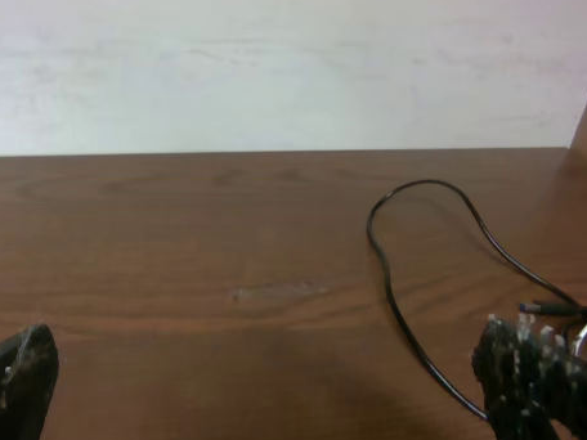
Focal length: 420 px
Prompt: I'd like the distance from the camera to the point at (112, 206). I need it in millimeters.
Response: 467 millimeters

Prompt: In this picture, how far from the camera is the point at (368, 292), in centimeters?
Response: 37.3 centimeters

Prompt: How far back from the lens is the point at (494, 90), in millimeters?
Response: 642 millimeters

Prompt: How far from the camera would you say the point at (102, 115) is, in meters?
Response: 0.558 meters

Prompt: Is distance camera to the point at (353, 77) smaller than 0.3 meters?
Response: no

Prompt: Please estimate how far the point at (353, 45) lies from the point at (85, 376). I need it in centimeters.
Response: 50.7 centimeters

